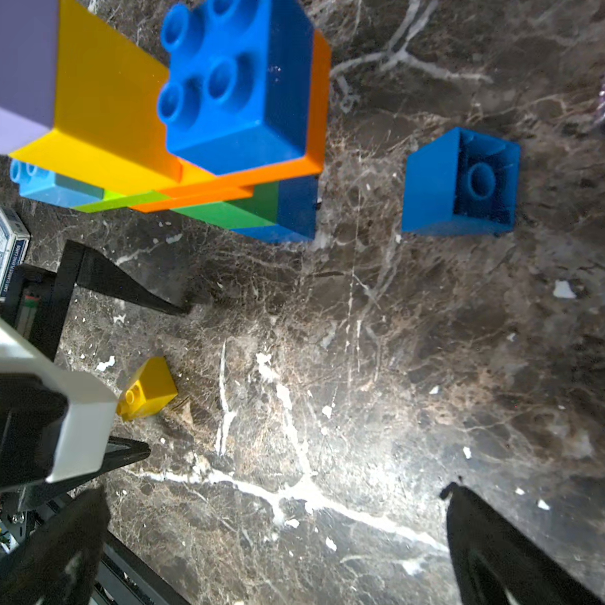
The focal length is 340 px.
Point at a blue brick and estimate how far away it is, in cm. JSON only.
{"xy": [234, 99], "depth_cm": 7.1}
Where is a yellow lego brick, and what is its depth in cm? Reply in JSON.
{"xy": [150, 391], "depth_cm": 24.6}
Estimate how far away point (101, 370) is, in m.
0.319
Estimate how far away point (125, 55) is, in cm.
9.4
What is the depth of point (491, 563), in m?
0.075
